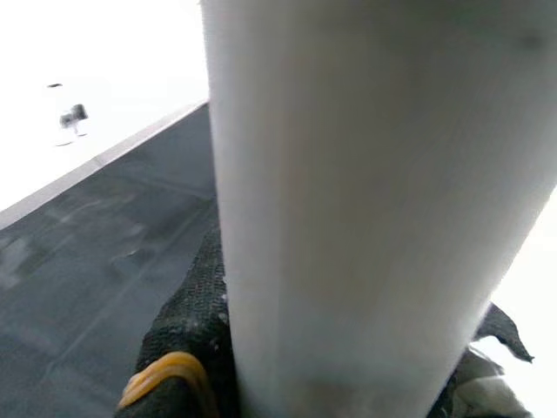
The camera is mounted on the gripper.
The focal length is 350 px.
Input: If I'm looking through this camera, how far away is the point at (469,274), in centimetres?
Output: That's 5.6 centimetres.
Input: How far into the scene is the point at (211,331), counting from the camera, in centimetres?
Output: Somewhere near 6.0 centimetres.
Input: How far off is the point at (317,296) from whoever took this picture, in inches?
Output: About 2.4 inches from the camera.
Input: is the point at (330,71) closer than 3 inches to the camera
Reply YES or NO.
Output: YES
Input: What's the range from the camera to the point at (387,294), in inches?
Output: 2.3 inches, roughly.
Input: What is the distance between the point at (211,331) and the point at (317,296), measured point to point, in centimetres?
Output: It's about 1.9 centimetres.
